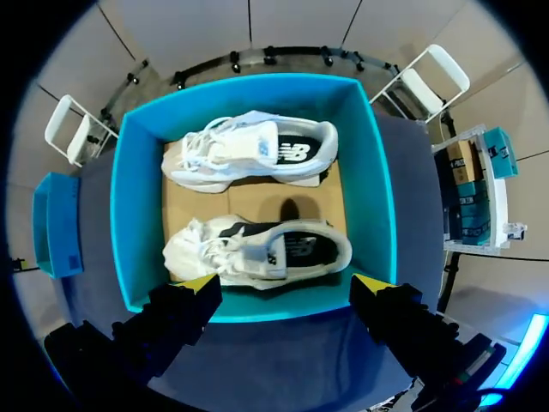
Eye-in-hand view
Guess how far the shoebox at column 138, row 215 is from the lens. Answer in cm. 21.9 cm
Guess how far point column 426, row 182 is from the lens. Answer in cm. 35.7 cm
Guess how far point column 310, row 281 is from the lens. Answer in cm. 26.3 cm
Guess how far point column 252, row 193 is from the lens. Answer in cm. 31.4 cm
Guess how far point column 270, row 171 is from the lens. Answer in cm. 22.8 cm
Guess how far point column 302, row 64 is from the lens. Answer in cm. 119.1 cm
